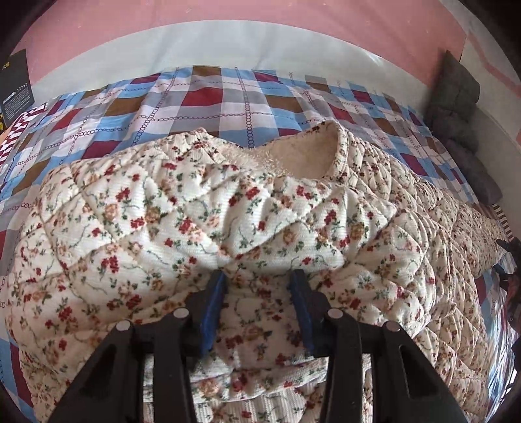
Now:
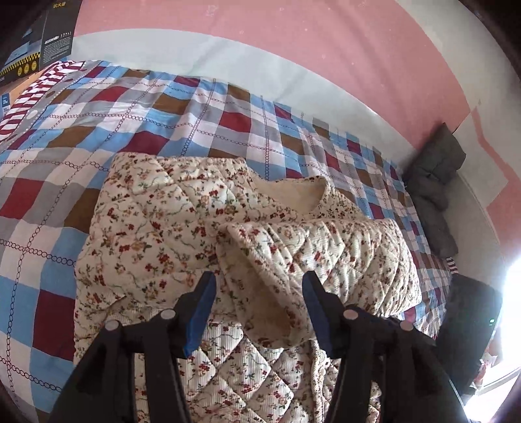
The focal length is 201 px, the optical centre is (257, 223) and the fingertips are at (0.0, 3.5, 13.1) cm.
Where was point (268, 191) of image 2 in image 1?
[247, 159]
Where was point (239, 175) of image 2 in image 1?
[194, 149]
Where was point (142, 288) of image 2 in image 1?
[42, 349]
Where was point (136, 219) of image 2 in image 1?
[43, 259]
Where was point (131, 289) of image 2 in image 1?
[34, 349]
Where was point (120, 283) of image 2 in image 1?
[26, 342]
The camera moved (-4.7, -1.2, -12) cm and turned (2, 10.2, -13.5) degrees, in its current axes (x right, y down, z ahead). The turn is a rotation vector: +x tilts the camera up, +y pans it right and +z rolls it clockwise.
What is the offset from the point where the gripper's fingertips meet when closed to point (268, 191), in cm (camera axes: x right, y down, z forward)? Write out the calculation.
In image 1: (247, 159)
Lens distortion: small
With the camera's turn undone = (247, 159) rotated by (-2, -10.2, 13.5) degrees = (226, 161)
Disparity in x = 226 - 268 = -42 px
Pixels from centre = 226 - 257 = -31 px
Depth = (focal length × move right - pixels from centre × move ahead) / disparity = (201 × (-4.7) - (-31) × (-12)) / (-42) = (-944.7 - 372) / (-42) = -1316.7 / (-42) = 31.4 cm
Right of the camera = (x - centre x) × depth / focal length = (268 - 257) × 31.4 / 201 = 1.7 cm
Down from the camera = (y - centre y) × depth / focal length = (191 - 223) × 31.4 / 201 = -5.0 cm
From the fingertips = (right, down, depth) - fingertips = (1.7, -5.0, 31.4) - (0.0, 3.5, 13.1) = (1.7, -8.5, 18.3) cm
Is that point where the fingertips would close? no
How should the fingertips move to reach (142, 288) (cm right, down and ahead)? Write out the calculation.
In image 1: (42, 349)
Lens distortion: too large to triangulate
Depth ≈ 13.7 cm
Right of the camera ≈ -9.4 cm
Down from the camera ≈ 5.3 cm
From the fingertips = (right, down, depth) - fingertips = (-9.4, 5.3, 13.7) - (0.0, 3.5, 13.1) = (-9.4, 1.8, 0.6) cm
Is that point where the fingertips would close? no
